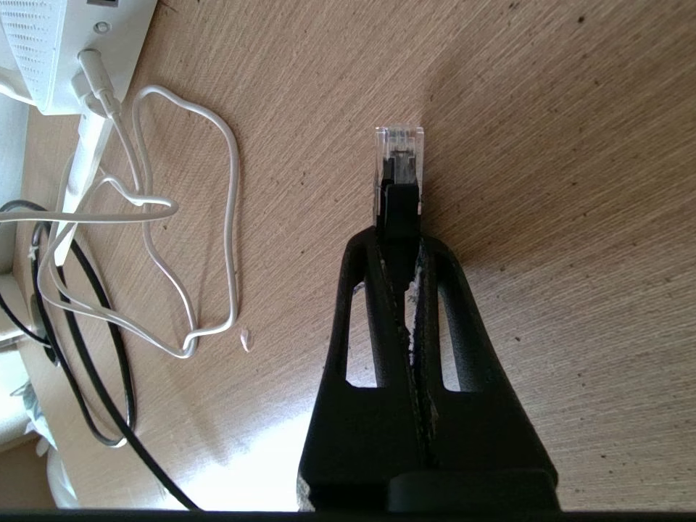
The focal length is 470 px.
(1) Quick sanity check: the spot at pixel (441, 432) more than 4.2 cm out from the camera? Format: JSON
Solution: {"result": true}
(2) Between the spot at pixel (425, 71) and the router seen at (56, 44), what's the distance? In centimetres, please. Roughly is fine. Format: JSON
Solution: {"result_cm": 16}
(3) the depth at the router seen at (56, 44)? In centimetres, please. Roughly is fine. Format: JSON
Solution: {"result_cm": 19}
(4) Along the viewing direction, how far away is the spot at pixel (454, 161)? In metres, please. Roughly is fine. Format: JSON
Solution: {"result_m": 0.12}
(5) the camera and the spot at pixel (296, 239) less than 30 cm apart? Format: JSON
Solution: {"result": true}
